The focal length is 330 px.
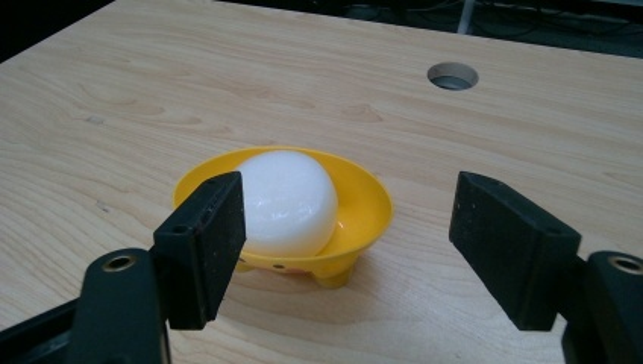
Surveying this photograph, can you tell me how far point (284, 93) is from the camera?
338 mm

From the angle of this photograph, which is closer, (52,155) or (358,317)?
(358,317)

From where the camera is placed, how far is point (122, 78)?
1.256 ft

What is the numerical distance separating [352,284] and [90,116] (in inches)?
12.74

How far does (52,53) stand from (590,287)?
22.93 inches

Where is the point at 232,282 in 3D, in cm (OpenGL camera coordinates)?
(-5.7, -6.6, -21.4)

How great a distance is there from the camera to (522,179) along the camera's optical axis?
24.7 cm

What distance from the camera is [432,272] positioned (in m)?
0.21

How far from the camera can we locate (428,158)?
0.27m

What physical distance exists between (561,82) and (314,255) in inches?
11.92

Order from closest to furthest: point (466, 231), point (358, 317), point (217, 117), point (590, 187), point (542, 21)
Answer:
point (466, 231)
point (358, 317)
point (590, 187)
point (217, 117)
point (542, 21)

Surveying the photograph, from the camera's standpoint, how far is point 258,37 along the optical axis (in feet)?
1.36

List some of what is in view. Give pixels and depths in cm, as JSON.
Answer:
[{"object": "small yellow bowl", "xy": [364, 208], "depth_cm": 19.5}]

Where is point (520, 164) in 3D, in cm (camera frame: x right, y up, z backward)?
(15.6, 1.3, -25.6)

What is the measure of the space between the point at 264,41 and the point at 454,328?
14.46 inches

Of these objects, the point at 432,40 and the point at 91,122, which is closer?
the point at 91,122

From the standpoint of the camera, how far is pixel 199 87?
0.36 m

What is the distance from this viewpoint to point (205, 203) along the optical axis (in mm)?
80
